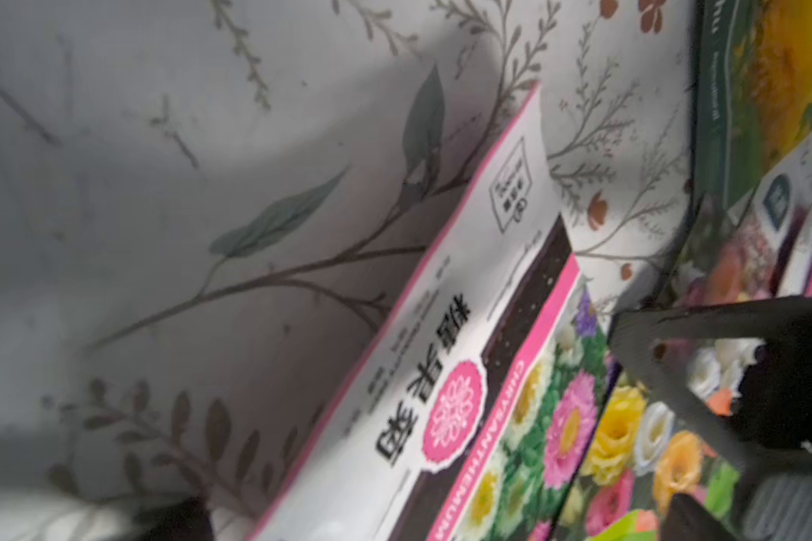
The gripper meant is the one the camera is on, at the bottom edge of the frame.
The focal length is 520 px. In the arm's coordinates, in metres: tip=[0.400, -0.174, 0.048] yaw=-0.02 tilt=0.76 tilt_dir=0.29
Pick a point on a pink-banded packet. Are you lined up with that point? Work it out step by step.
Pink-banded packet: pixel (456, 412)
Spot straight below the gripper: (390, 492)
Offset right in the picture ≈ 0.021 m
Offset up in the picture ≈ 0.007 m
Picture right, in the arm's axes = (cos(yaw), sin(yaw)) = (cos(-0.02), sin(-0.02)) = (1.000, -0.020)
Picture up, in the arm's axes = (-sin(yaw), cos(yaw)) = (0.020, 1.000)
Move = offset right × picture right + offset up × picture up = 0.021 × (1.000, -0.020) + 0.007 × (0.020, 1.000) = (0.021, 0.007) m
Target = tip + move = (0.400, -0.174) + (0.021, 0.007) = (0.421, -0.167) m
Length of the move = √(0.021² + 0.007²) = 0.022 m
Lined up (within 0.02 m)? 0.022 ≥ 0.02, so no
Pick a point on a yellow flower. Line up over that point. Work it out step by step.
Yellow flower: pixel (780, 14)
Spot straight below the gripper: (390, 492)
Offset right in the picture ≈ 0.206 m
Offset up in the picture ≈ 0.100 m
Picture right, in the arm's axes = (cos(yaw), sin(yaw)) = (cos(-0.02), sin(-0.02)) = (1.000, -0.020)
Picture up, in the arm's axes = (-sin(yaw), cos(yaw)) = (0.020, 1.000)
Move = offset right × picture right + offset up × picture up = 0.206 × (1.000, -0.020) + 0.100 × (0.020, 1.000) = (0.208, 0.096) m
Target = tip + move = (0.400, -0.174) + (0.208, 0.096) = (0.608, -0.078) m
Length of the move = √(0.208² + 0.096²) = 0.229 m
Already lined up (within 0.02 m)? 0.229 ≥ 0.02, so no
